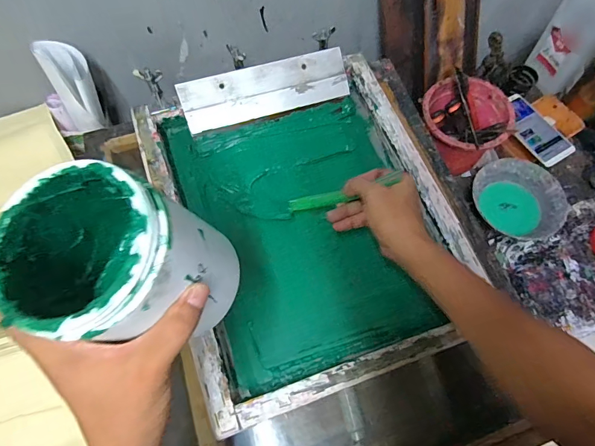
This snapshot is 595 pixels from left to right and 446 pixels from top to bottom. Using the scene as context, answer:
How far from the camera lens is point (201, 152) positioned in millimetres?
584

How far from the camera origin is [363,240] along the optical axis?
1.657 feet

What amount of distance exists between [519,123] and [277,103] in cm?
46.6

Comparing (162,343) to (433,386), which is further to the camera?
(433,386)

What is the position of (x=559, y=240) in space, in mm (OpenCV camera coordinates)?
(476, 31, 669)

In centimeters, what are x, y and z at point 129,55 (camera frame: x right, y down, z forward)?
(-27.3, -27.6, 67.0)

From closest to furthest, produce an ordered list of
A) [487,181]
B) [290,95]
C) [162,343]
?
1. [162,343]
2. [290,95]
3. [487,181]

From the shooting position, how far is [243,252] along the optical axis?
51.6cm

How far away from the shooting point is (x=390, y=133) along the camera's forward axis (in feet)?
1.814

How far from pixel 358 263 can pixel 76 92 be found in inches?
19.58

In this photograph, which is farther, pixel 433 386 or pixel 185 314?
pixel 433 386

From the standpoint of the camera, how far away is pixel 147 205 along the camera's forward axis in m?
0.224

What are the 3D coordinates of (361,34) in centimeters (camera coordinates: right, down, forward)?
(12.6, -36.8, 75.8)

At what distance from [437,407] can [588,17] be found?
739 millimetres

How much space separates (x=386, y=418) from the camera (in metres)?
0.527

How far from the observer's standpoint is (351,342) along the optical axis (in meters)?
0.468

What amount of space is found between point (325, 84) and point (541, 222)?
0.457 meters

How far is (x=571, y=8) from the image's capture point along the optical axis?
71.5cm

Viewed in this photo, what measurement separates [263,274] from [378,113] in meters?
0.287

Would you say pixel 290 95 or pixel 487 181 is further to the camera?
pixel 487 181

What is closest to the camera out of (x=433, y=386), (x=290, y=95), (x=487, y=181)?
(x=433, y=386)

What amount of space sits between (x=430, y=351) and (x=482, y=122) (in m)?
0.464

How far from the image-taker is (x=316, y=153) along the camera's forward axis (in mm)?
583
